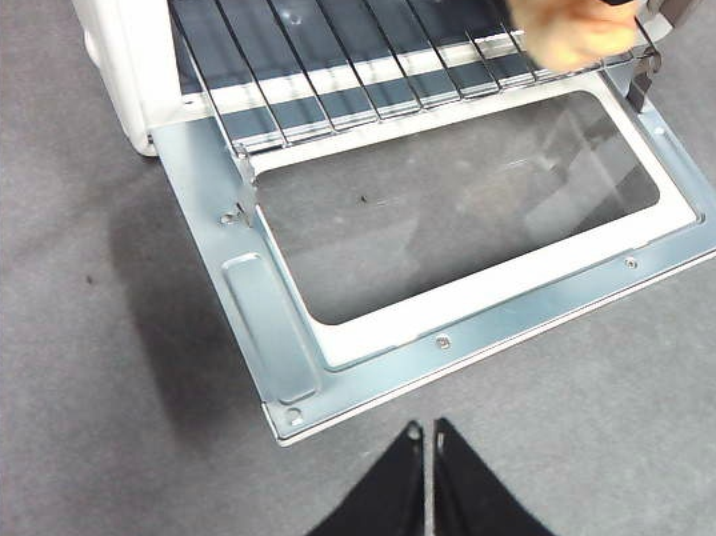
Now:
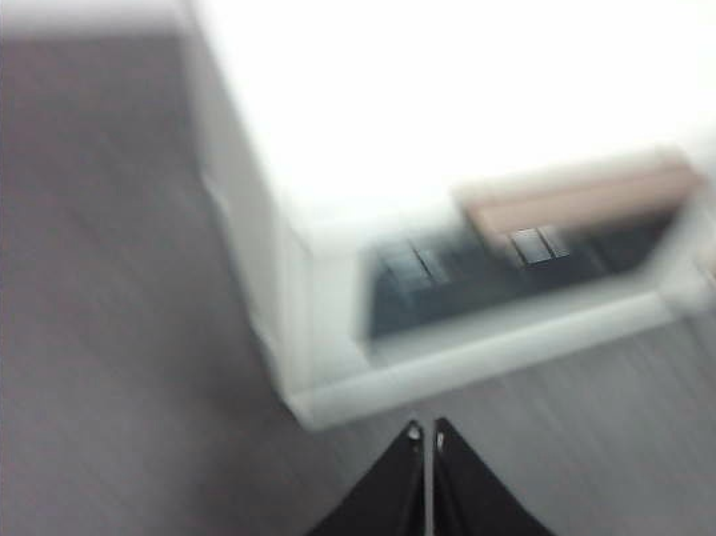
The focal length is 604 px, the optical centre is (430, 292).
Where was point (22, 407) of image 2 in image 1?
out of view
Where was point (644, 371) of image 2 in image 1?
[572, 118]
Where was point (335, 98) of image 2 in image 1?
out of view
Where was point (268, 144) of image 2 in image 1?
out of view
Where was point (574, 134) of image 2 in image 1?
out of view
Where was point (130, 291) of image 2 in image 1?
out of view
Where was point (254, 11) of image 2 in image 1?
out of view
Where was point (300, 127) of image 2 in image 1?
out of view
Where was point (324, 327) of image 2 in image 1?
out of view
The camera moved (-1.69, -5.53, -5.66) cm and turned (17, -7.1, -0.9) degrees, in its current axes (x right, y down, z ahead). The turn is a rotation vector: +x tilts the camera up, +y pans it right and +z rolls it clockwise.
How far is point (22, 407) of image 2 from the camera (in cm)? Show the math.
Match in image 1: out of view, so can't triangulate
Estimated depth ≈ 38.1 cm
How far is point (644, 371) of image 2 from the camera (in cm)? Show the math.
Match in image 1: (572, 118)
Lens distortion: small
With the camera's turn undone = (572, 118) rotated by (-17, 7.1, 0.9) degrees = (648, 302)
Shift in y = 302 − 371 = -69 px
Pixels from centre = 302 − 292 = 10 px
Depth = (focal length × move down − pixels from centre × move ahead) / shift = (604 × (-5.53) − 10 × (-5.66)) / (-69) = (-3340.12 − (-56.6)) / (-69) = -3283.52 / (-69) = 47.6 cm
